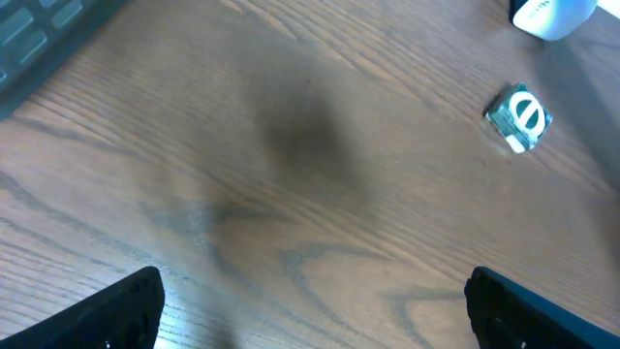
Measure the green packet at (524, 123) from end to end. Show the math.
True size ≈ 7.2 cm
Endpoints: (499, 94), (539, 140)
Apparent size = √((539 − 499)² + (140 − 94)²) = 61 px
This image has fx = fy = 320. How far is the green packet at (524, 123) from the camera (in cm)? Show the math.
Depth = focal length × true size ÷ apparent size = 320 × 7.2 ÷ 61 = 37.8 cm
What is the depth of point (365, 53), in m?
0.353
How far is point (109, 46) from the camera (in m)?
0.275
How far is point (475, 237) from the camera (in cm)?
33.7
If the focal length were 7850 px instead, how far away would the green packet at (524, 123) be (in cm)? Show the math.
Depth = focal length × true size ÷ apparent size = 7850 × 7.2 ÷ 61 = 926.6 cm
